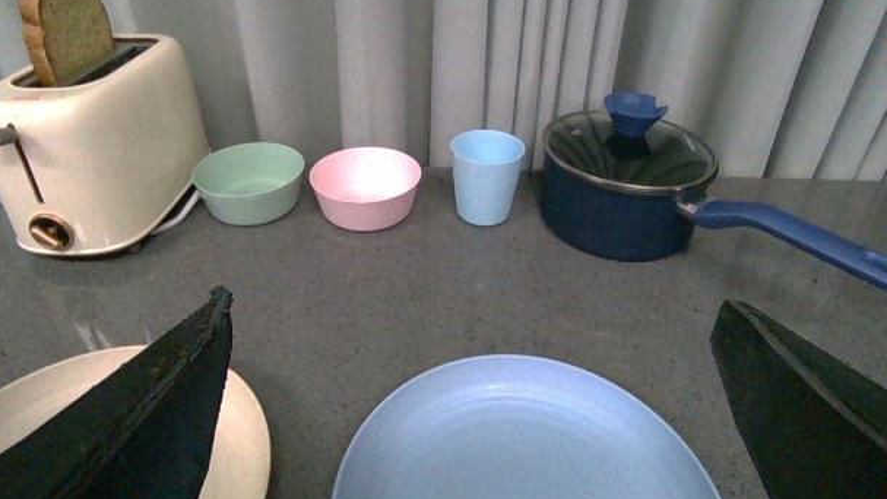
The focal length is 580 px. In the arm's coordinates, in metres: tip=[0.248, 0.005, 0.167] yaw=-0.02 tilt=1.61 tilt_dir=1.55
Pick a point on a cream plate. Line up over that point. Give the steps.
Cream plate: at (249, 448)
Spot straight below the gripper: below the image
Gap right in the image ~ -0.118 m
Gap up in the image ~ 0.160 m
Image right, in the arm's axes = (cos(yaw), sin(yaw)) = (cos(-0.02), sin(-0.02)) = (1.000, -0.020)
Image up, in the arm's axes = (-sin(yaw), cos(yaw)) = (0.020, 1.000)
Move = gap right * image right + gap up * image up = -0.118 * (1.000, -0.020) + 0.160 * (0.020, 1.000) = (-0.115, 0.162) m
Target = tip + move = (0.248, 0.005) + (-0.115, 0.162) = (0.133, 0.167) m
Distance to move = sqrt((-0.115)**2 + 0.162**2) = 0.199 m
Already lined up (within 0.02 m)? 0.199 >= 0.02, so no
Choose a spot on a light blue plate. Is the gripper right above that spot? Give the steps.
Light blue plate: at (529, 448)
Spot straight below the gripper: below the image
Gap right in the image ~ 0.056 m
Gap up in the image ~ 0.177 m
Image right, in the arm's axes = (cos(yaw), sin(yaw)) = (cos(-0.02), sin(-0.02)) = (1.000, -0.020)
Image up, in the arm's axes = (-sin(yaw), cos(yaw)) = (0.020, 1.000)
Move = gap right * image right + gap up * image up = 0.056 * (1.000, -0.020) + 0.177 * (0.020, 1.000) = (0.060, 0.176) m
Target = tip + move = (0.248, 0.005) + (0.060, 0.176) = (0.308, 0.181) m
Distance to move = sqrt(0.060**2 + 0.176**2) = 0.186 m
Lined up (within 0.02 m)? 0.186 >= 0.02, so no
